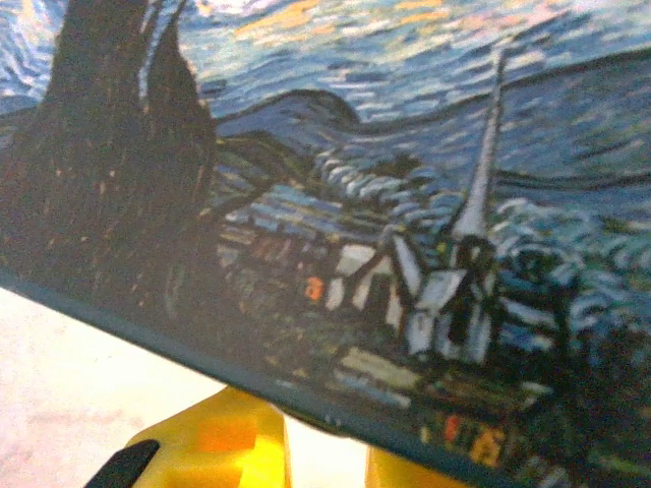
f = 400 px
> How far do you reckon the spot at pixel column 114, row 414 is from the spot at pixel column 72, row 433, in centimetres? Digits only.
3.0
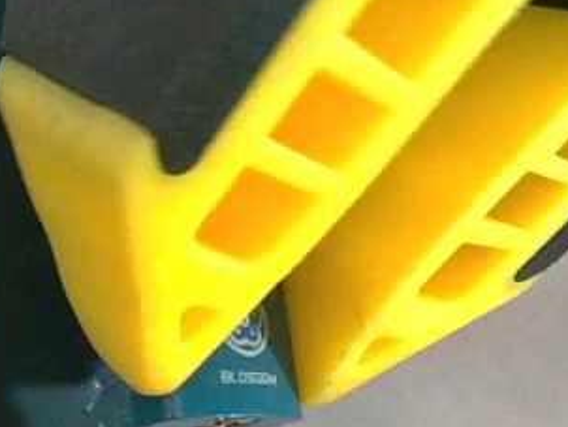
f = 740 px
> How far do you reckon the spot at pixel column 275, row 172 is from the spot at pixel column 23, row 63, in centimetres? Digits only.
3.1
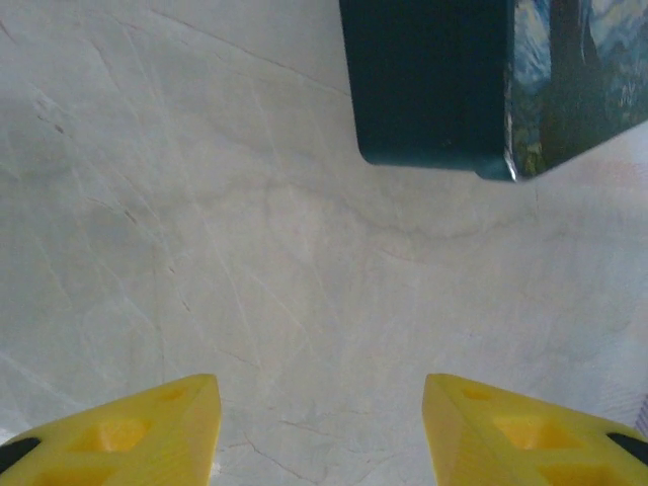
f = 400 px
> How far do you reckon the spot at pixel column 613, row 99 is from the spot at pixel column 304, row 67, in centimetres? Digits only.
12.8
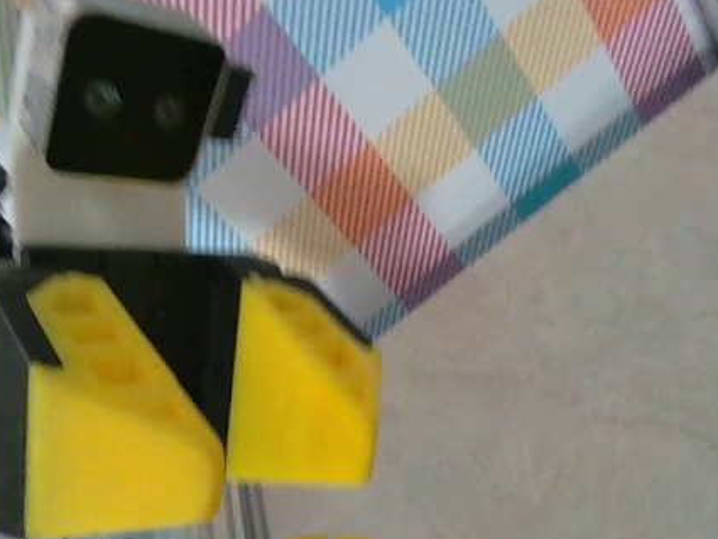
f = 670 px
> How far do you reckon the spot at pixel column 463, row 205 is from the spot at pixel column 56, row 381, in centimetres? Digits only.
71.3
